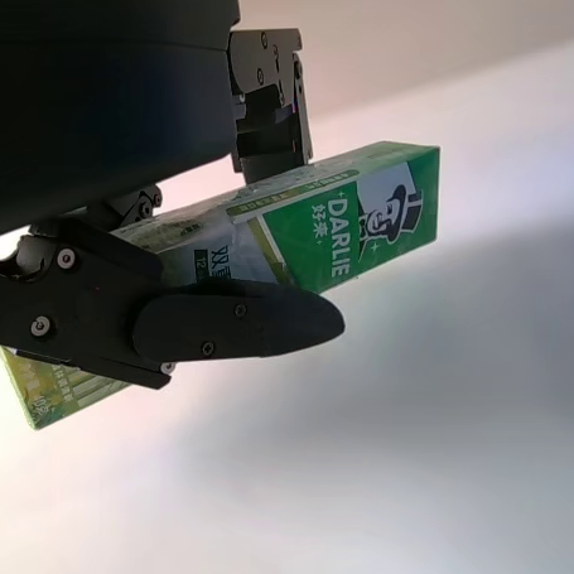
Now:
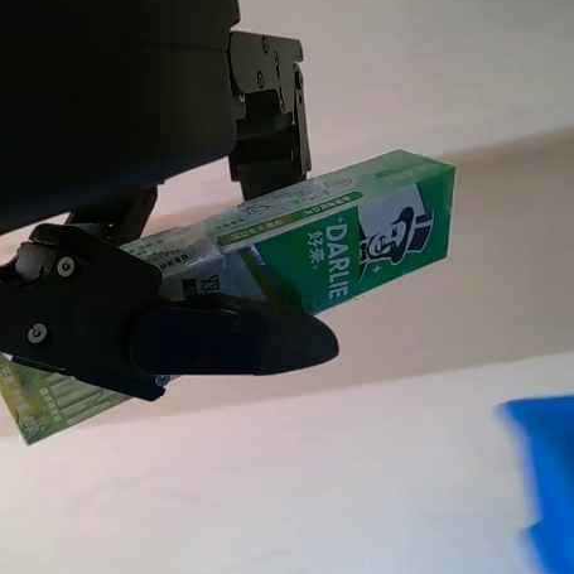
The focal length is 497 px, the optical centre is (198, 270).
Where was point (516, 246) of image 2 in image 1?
out of view
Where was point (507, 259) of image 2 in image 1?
out of view
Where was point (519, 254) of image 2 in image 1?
out of view
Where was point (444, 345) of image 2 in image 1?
out of view
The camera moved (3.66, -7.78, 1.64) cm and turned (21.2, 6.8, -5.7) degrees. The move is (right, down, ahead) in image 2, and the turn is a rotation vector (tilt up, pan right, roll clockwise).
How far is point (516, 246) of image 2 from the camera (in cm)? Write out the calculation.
Same point in image 1: out of view, so can't triangulate
Depth by eye ≈ 30.8 cm
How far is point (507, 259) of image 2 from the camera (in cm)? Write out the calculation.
Same point in image 1: out of view, so can't triangulate
Depth by eye ≈ 30.9 cm
